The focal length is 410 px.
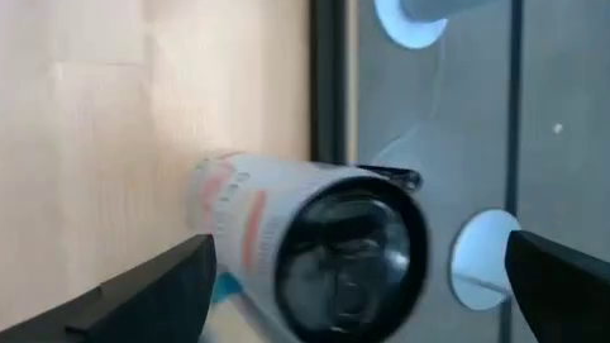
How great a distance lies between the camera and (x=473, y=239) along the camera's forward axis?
1564mm

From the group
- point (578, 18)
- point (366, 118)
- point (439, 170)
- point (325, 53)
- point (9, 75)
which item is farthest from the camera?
point (578, 18)

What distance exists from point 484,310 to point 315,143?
1.645 meters

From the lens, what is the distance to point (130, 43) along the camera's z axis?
24.0 cm

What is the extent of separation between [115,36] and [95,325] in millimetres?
215

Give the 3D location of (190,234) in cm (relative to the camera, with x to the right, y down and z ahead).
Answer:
(-7.2, 4.0, 26.2)

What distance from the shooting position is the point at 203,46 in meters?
0.257

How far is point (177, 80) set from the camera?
25.2 centimetres

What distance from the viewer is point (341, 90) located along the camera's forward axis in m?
0.283

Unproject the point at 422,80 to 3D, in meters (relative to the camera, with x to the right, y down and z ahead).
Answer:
(0.400, -0.310, 1.411)

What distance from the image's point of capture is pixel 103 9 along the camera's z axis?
0.233 meters

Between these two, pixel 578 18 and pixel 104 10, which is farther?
pixel 578 18

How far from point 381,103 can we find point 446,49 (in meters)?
0.333

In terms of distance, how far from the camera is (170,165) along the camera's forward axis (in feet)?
0.834

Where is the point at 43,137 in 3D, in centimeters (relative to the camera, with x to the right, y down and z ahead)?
(-14.1, -1.8, 22.5)

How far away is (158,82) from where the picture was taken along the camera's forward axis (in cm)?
24.8

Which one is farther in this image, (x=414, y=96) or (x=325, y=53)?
(x=414, y=96)

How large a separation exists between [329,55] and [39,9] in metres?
0.167

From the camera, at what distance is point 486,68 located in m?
1.536

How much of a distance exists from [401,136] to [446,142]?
203mm

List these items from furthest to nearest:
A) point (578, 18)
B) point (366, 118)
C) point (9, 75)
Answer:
1. point (578, 18)
2. point (366, 118)
3. point (9, 75)

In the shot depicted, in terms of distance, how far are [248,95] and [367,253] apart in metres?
0.169

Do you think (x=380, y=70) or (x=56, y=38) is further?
(x=380, y=70)
